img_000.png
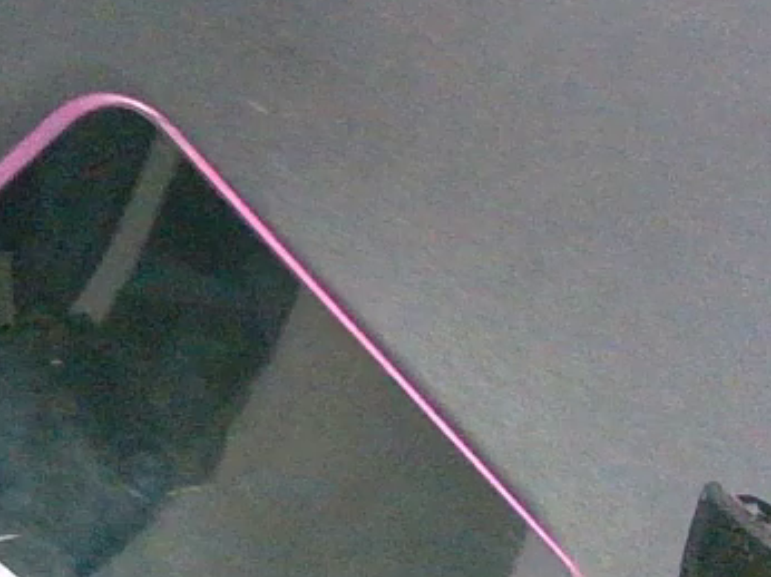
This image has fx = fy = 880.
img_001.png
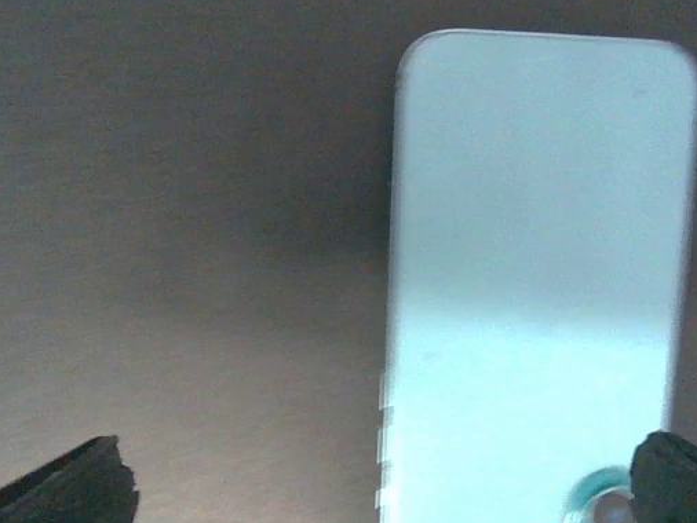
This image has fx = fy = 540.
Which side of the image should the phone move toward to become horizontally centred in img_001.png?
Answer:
Left
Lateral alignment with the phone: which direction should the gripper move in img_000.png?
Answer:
Left
